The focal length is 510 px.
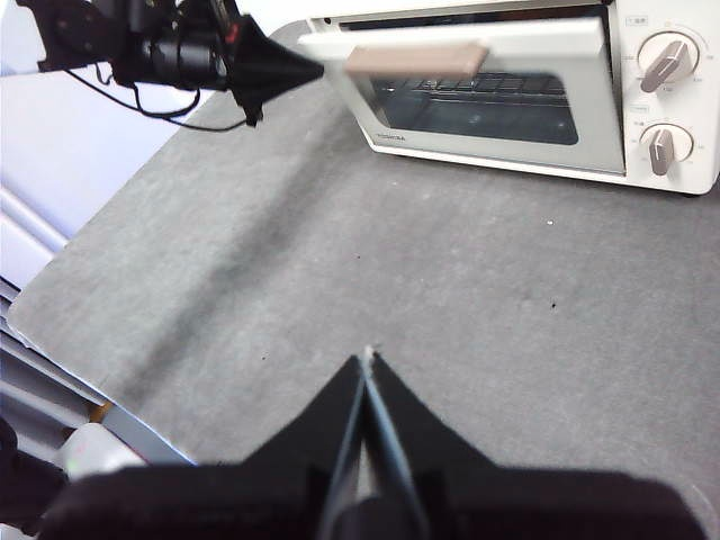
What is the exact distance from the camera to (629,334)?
1.280ft

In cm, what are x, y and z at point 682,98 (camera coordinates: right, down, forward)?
(21.7, -11.8, 35.2)

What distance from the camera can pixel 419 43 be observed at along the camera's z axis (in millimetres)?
436

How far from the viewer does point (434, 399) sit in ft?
1.38

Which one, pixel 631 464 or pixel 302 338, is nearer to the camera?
pixel 631 464

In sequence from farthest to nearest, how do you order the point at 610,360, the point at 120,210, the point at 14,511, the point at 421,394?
the point at 120,210 > the point at 14,511 > the point at 421,394 > the point at 610,360

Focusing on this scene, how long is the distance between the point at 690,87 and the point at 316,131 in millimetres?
516

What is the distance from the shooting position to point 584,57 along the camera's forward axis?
0.37 metres

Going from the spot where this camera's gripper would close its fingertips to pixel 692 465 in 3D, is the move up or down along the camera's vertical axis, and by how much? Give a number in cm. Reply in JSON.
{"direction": "down", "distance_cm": 9.9}

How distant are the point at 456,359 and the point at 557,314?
92 mm

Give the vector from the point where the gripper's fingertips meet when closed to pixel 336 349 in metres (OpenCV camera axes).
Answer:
(-0.031, 0.053, 0.360)

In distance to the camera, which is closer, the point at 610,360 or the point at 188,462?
the point at 610,360

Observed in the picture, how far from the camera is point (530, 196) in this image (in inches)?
20.33

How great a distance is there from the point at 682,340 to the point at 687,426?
0.216ft

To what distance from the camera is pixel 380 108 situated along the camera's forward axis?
22.63 inches

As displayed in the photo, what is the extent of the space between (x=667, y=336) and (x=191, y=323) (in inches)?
19.09

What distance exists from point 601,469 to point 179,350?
1.452ft

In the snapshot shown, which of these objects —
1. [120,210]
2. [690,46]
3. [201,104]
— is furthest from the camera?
[201,104]

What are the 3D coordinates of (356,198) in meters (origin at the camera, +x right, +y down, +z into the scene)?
(-0.016, -0.086, 0.625)

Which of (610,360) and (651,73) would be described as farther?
(610,360)

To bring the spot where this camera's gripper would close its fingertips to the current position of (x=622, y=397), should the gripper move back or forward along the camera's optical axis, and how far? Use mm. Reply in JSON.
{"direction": "forward", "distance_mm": 230}

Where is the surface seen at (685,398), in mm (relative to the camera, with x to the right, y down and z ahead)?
(216, 89, 348)

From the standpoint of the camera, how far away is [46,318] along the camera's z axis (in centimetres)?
72.3

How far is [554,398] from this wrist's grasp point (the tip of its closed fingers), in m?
0.29

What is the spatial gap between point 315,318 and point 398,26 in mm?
293

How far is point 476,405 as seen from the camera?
404mm

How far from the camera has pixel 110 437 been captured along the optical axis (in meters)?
0.54
